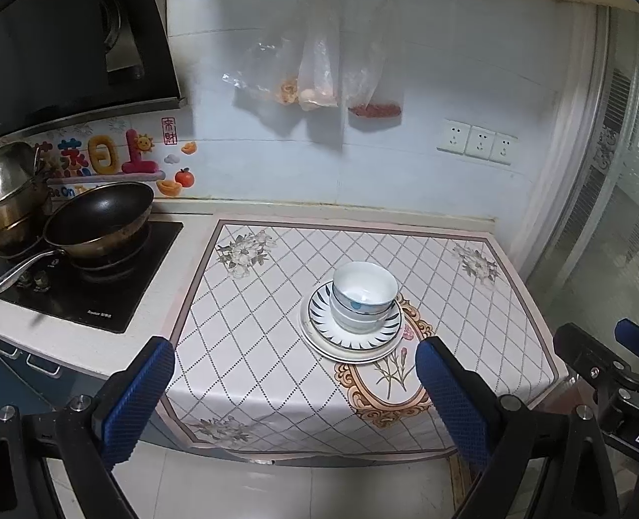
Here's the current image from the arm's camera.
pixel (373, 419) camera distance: 19.2 inches
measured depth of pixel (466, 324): 24.1 inches
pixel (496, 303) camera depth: 26.3 inches
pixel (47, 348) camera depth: 17.0 inches
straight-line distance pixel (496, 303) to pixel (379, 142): 19.7 inches
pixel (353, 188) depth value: 32.7 inches
